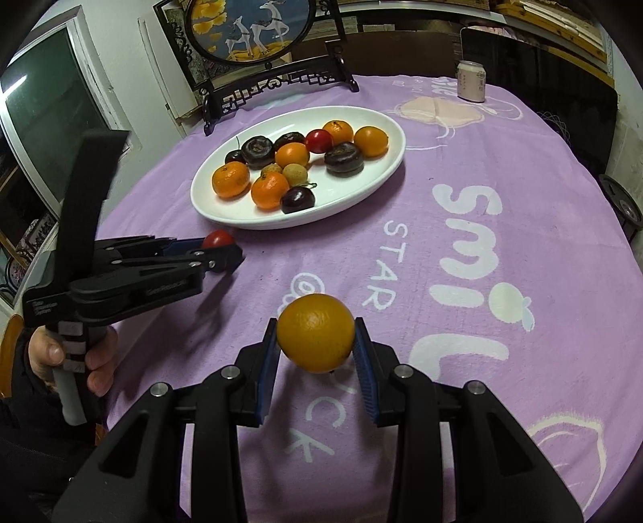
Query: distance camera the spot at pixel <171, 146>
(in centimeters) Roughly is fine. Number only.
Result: 119
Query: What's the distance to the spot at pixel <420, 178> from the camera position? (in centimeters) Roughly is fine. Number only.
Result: 23
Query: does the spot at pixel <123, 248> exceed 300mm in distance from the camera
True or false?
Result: false
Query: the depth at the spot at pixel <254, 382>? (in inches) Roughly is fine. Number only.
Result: 3
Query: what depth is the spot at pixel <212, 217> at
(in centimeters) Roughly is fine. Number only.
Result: 21
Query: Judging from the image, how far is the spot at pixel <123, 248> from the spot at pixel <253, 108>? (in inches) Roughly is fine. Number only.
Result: 22
